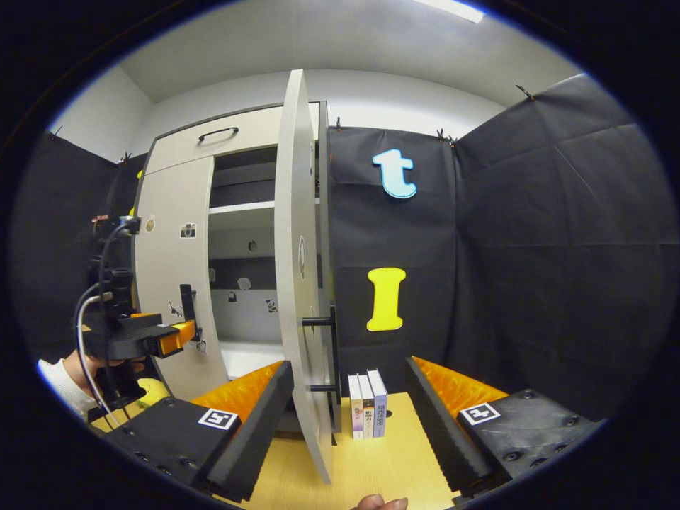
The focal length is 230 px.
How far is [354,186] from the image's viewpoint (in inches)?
34.69

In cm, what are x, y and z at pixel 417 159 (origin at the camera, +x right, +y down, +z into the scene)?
(35.7, -50.9, 92.4)

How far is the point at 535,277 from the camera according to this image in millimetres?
529

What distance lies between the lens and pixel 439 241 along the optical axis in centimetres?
93.9

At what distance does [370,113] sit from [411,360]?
46.86 inches

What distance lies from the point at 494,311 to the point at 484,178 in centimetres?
61.2

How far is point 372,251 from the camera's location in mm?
891

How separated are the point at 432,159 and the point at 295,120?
37.75 inches

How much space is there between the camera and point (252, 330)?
69.9cm

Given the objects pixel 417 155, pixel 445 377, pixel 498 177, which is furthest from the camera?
pixel 417 155

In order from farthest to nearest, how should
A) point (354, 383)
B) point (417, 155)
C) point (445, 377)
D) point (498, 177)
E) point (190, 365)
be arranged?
point (417, 155)
point (498, 177)
point (354, 383)
point (190, 365)
point (445, 377)

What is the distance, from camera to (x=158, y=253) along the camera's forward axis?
0.329m

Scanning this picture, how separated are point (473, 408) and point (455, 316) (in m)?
1.034

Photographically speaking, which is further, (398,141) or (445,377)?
(398,141)

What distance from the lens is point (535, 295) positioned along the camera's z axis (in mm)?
523

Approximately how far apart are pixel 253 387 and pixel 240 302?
0.668m

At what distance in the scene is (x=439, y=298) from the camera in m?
0.937

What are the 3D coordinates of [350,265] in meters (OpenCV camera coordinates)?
(0.040, 0.048, 0.875)

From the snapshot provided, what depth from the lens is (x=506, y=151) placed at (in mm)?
598

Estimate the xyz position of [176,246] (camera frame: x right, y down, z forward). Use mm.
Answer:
(-306, -19, 343)

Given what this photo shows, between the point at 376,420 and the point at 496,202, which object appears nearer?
the point at 376,420

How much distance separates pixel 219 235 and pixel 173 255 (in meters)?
0.376

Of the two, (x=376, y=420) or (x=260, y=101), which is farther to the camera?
(x=260, y=101)
